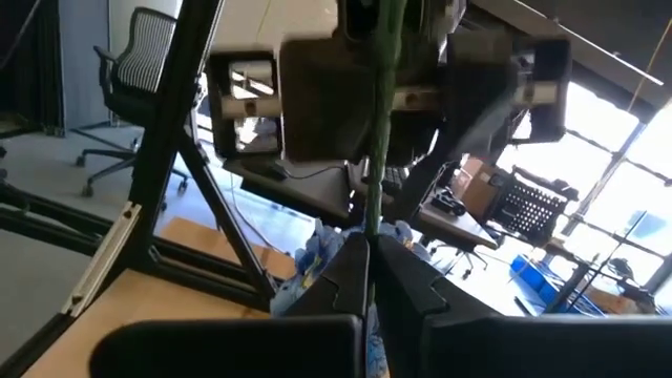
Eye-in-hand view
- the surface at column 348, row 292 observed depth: 0.07 m
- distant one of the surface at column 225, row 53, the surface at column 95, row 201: the surface at column 95, row 201
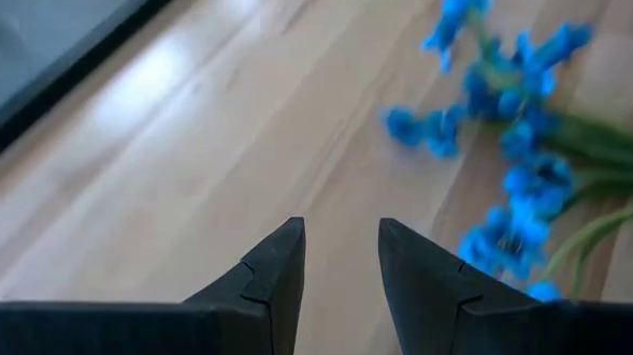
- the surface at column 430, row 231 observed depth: 0.21 m
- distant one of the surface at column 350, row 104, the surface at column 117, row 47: the surface at column 117, row 47
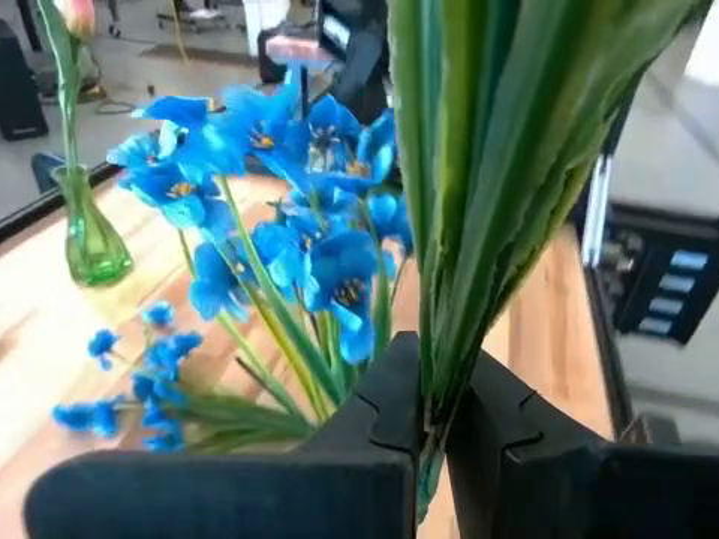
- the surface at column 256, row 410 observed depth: 0.43 m
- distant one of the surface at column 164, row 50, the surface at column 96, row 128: the surface at column 164, row 50
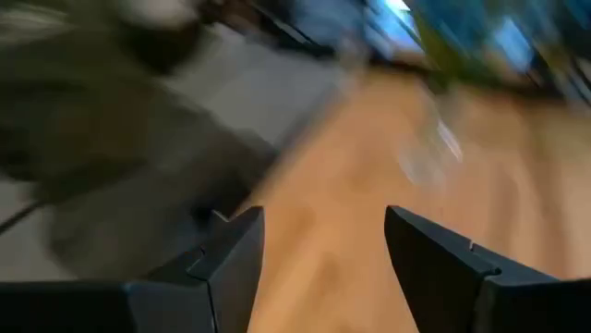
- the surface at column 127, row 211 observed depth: 0.56 m
